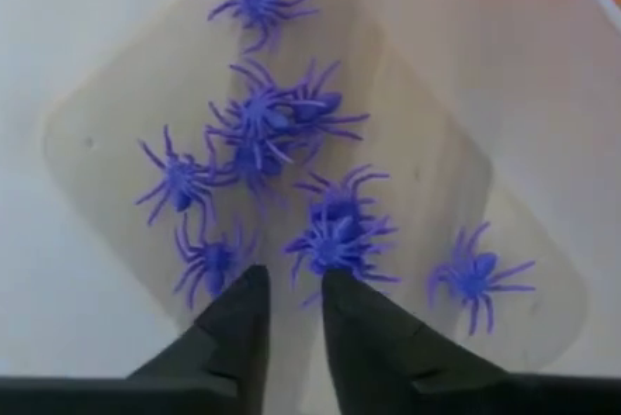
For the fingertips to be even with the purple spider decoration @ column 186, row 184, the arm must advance 1.6 inches.
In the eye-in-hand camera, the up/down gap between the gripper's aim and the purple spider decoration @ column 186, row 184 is 0.6 inches up.
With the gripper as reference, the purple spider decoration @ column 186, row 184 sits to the left.
